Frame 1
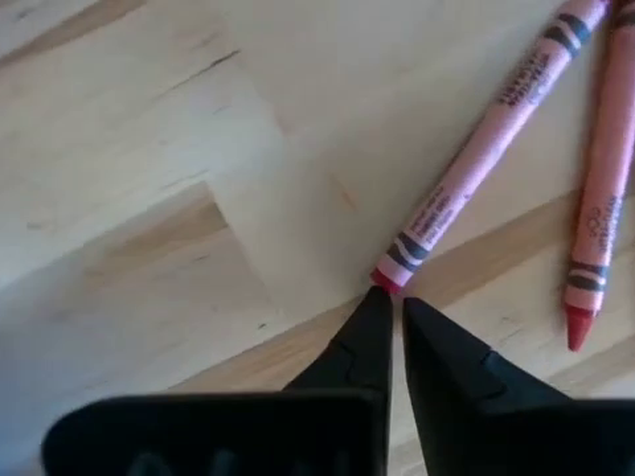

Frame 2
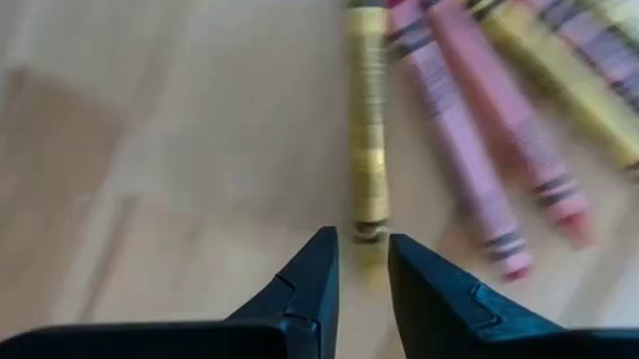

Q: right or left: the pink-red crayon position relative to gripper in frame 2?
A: Right
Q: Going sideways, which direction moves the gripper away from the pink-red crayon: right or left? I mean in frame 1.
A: Left
